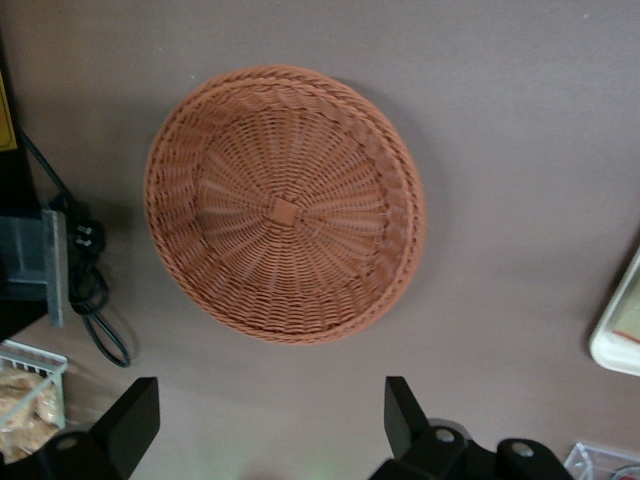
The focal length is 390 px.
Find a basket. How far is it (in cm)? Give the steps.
Position in the image: (285, 200)
Endpoints: (182, 101), (388, 308)
Size in the image = sqrt((388 - 182)^2 + (308 - 101)^2) = 292 px
True size ≈ 28.6 cm
Distance = focal length * true size / size in the image = 390 * 28.6 / 292 = 38.2 cm
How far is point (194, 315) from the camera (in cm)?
52.5
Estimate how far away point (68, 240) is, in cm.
48.9
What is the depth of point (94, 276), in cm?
51.7
